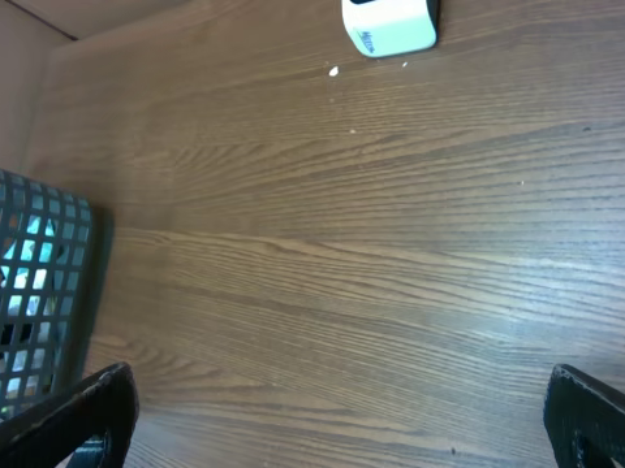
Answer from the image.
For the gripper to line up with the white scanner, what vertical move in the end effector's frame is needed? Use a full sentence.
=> Relative to where the jaws point in the wrist view, the white scanner is 3.3 in up.
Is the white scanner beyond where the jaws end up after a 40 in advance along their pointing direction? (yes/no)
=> no
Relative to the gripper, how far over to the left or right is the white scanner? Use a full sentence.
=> In the left-right direction, the white scanner is displaced from the claw by 1.9 in to the right.
